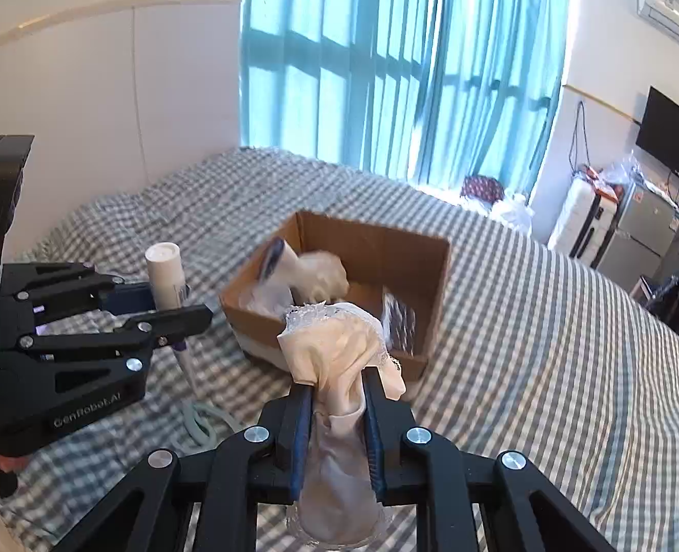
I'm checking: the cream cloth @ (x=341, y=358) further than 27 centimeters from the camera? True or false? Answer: False
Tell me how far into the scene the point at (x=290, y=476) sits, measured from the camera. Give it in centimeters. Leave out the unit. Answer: 6.2
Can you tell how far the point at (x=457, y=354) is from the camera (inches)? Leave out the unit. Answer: 15.1
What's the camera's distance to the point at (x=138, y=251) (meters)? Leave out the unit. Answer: 0.503
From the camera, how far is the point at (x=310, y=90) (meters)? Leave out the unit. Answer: 1.110
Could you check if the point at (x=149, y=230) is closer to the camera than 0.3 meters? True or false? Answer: False
